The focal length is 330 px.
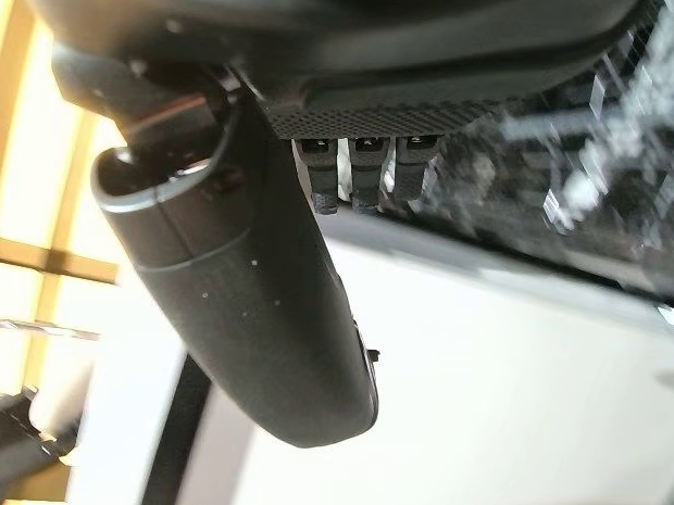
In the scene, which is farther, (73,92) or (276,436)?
(276,436)

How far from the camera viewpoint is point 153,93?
1.79 inches

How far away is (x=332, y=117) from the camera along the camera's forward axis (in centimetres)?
6.8

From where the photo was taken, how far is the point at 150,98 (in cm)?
4.6

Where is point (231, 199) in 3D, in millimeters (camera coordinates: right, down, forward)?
(-16, -8, 51)

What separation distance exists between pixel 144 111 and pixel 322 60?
0.085ft

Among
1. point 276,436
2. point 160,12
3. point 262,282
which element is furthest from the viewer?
point 276,436

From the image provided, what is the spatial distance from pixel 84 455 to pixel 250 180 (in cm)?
25.7

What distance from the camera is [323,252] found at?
0.228 feet

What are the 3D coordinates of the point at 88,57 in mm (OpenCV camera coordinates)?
(-31, -25, 42)

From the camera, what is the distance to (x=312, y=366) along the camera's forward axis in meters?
0.072

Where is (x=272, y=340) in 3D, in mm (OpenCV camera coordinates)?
(-13, 18, 65)

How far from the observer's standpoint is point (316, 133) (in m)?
0.079

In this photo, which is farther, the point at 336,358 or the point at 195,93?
the point at 336,358

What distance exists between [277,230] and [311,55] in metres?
0.026

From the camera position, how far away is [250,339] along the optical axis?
6.4 cm

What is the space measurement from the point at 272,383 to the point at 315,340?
0.014 meters

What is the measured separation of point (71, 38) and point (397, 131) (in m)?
0.059

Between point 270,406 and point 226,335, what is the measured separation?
24 millimetres

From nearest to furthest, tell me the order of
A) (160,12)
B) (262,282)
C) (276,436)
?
1. (160,12)
2. (262,282)
3. (276,436)

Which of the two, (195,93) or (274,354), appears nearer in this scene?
(195,93)

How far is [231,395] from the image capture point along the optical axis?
0.243 ft

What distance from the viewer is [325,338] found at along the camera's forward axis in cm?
7.2
